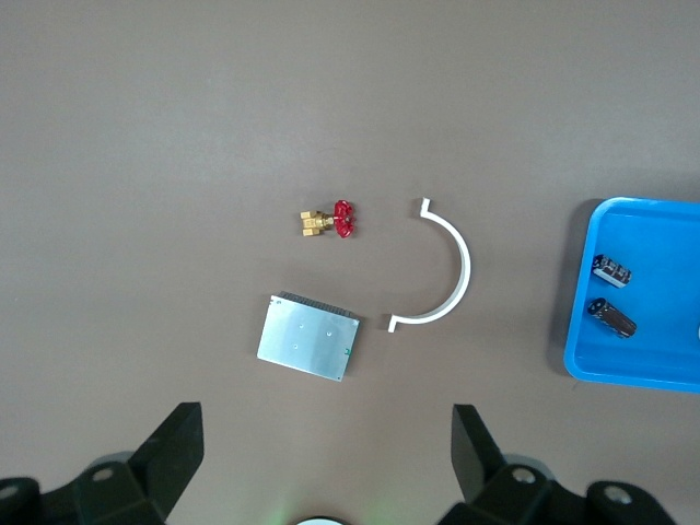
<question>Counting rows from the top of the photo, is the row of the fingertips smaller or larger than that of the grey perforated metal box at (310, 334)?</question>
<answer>Larger</answer>
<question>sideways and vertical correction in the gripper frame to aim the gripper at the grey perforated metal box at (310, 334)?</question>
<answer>Left by 5.3 cm; down by 7.3 cm</answer>
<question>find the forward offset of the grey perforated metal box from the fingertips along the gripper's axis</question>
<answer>43.9 cm</answer>
